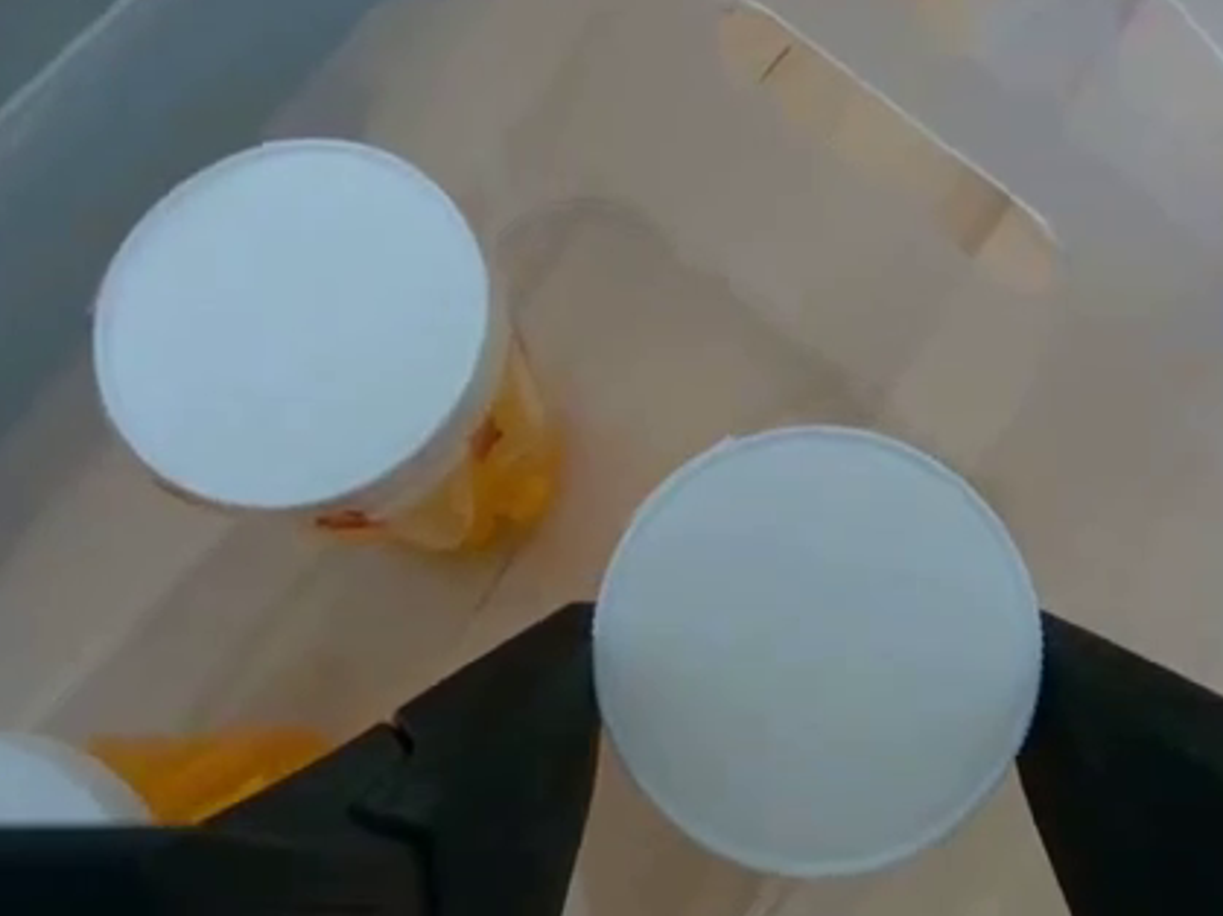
How wide does the round white cap at [818, 619] measure, in centimetres? A rough figure will do. Don't use digits.
Answer: four centimetres
